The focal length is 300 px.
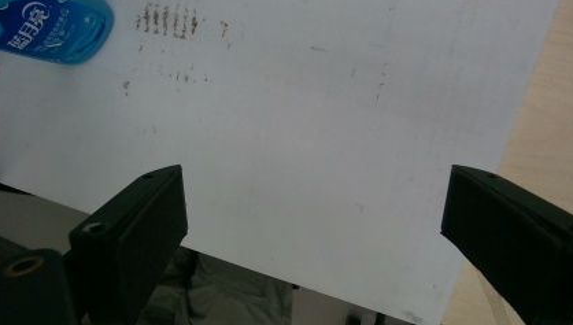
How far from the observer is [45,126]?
0.36m

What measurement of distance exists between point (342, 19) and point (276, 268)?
10.07 inches

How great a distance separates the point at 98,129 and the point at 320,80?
261 mm

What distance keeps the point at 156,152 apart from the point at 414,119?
0.27 m

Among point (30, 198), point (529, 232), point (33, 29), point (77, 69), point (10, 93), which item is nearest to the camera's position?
point (529, 232)

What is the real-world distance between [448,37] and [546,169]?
147 mm

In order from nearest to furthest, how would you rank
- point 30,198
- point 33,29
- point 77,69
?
point 33,29 → point 77,69 → point 30,198

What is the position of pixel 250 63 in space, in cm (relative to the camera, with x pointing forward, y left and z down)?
(29.6, 3.6, -9.8)

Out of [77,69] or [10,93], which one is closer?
[77,69]

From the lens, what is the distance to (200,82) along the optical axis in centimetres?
30.9

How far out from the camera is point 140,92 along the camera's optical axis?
0.33 meters

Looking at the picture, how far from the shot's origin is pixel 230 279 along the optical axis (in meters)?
0.46

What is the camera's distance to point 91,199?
35.9 cm

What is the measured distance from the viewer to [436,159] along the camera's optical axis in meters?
0.27

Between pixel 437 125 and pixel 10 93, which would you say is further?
pixel 10 93

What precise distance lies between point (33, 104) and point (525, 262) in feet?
1.56

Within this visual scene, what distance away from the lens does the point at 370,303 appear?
301 millimetres

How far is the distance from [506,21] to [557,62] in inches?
2.32

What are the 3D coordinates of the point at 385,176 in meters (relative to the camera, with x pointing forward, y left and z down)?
(0.282, -0.094, 0.013)

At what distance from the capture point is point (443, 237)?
0.28 m

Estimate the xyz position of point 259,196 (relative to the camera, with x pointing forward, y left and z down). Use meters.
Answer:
(0.312, 0.028, 0.036)

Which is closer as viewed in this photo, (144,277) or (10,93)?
(144,277)

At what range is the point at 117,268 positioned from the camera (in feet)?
0.20
